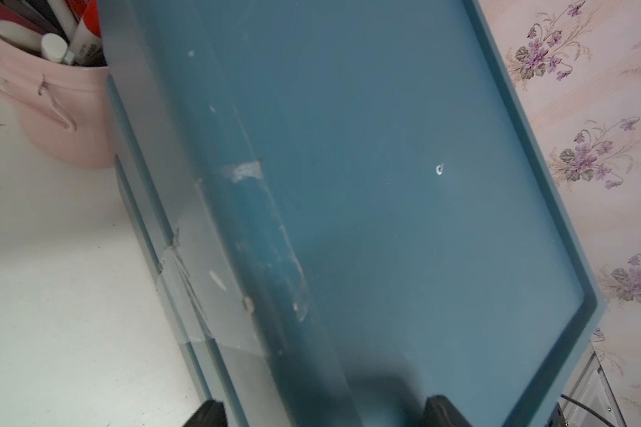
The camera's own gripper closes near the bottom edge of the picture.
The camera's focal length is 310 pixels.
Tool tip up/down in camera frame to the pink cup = Up.
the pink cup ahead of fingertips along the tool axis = 5.0 inches.
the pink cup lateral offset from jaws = 6.0 inches to the left.
